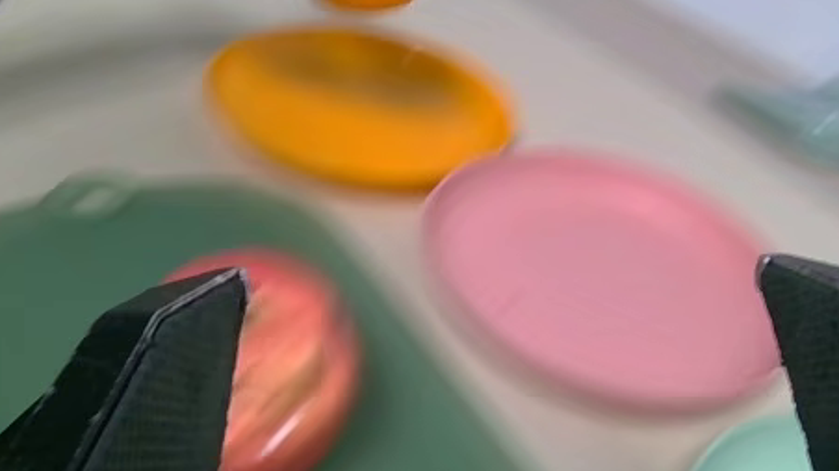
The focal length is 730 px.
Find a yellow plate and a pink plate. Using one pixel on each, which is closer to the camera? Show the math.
Yellow plate: at (351, 108), depth ≈ 48.0 cm
Pink plate: at (591, 262), depth ≈ 39.5 cm
Depths: 39.5 < 48.0
Answer: pink plate
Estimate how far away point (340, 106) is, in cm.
48.0
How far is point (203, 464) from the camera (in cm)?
8.3
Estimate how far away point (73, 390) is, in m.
0.065
